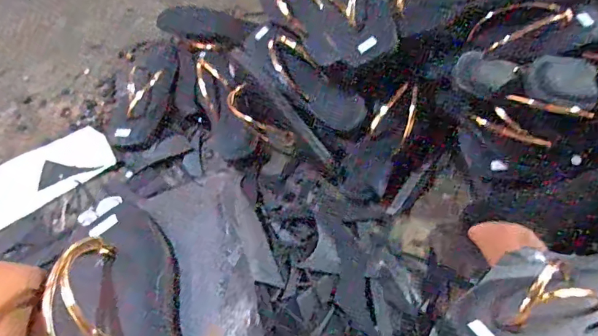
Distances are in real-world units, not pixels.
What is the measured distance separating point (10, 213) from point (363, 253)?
0.549 meters

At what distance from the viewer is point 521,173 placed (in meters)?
0.627

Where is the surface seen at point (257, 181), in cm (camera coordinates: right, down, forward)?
(-6.3, 2.1, 68.3)

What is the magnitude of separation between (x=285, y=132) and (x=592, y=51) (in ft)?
1.407

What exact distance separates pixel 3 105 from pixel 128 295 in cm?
68.6

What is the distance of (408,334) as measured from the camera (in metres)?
0.527

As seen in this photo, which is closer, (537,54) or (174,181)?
(537,54)

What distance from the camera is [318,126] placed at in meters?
0.683

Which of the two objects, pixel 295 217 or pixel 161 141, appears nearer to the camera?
pixel 295 217

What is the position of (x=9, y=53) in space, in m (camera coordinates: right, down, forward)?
(-0.580, -0.230, 0.887)

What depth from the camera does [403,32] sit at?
65.2 cm

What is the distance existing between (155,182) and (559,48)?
2.032ft

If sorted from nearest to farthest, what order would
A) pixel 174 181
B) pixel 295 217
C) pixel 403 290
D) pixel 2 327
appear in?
1. pixel 2 327
2. pixel 403 290
3. pixel 295 217
4. pixel 174 181

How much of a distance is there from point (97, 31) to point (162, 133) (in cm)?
30.6

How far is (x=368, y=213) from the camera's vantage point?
25.37 inches

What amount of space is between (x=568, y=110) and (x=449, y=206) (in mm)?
200

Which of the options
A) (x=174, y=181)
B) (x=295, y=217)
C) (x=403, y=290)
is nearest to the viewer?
(x=403, y=290)

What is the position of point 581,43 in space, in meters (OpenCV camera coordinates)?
(0.374, -0.166, 0.598)

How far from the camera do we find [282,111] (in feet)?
2.301

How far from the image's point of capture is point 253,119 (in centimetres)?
71.3

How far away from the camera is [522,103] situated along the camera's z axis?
0.624 metres

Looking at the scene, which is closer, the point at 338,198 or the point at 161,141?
the point at 338,198

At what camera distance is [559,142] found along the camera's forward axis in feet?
2.005
